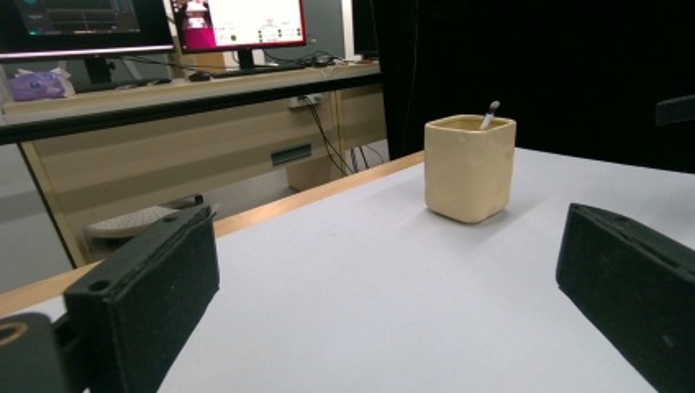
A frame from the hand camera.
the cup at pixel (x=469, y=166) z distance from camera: 37.5 centimeters
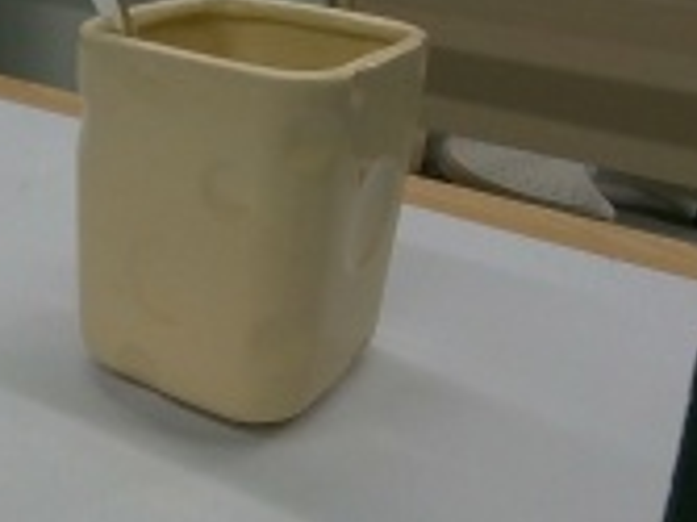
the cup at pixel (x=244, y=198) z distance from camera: 23.1 centimeters
